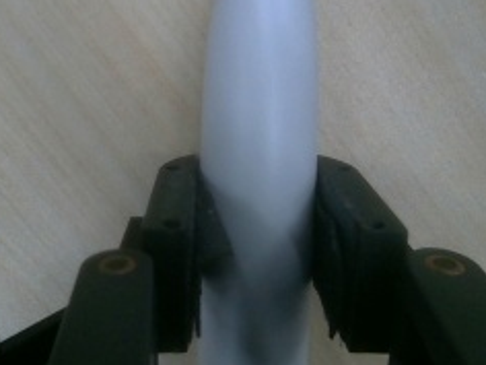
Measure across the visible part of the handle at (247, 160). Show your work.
Actual size ≈ 2.2 cm
Opposite edges: (200, 160), (316, 160)
Size in pixels = 316 - 200 = 116 px
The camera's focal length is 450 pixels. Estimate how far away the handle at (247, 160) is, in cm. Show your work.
Distance from the camera = focal length · actual size / size in pixels = 450 · 2.2 / 116 = 8.5 cm
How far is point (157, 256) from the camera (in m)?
0.071
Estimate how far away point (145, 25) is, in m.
0.110
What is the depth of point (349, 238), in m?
0.074
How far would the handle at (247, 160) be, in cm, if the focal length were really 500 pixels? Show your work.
Distance from the camera = focal length · actual size / size in pixels = 500 · 2.2 / 116 = 9.5 cm
